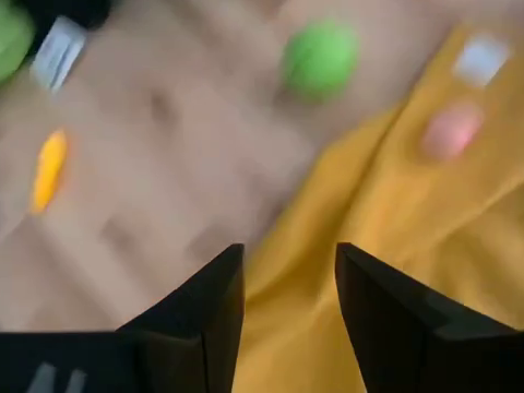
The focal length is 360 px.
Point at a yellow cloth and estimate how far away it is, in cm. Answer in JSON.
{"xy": [454, 218], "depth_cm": 25.7}
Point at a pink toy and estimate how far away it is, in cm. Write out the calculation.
Pixel: (454, 127)
Opposite edges: (437, 115), (466, 144)
Size in pixels = √((466 - 437)² + (144 - 115)²) = 41 px
Actual size ≈ 2.8 cm
Depth = focal length × actual size / size in pixels = 360 × 2.8 / 41 = 24.6 cm
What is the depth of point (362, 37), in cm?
28.6
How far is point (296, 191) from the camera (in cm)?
28.9
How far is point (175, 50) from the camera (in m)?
0.302
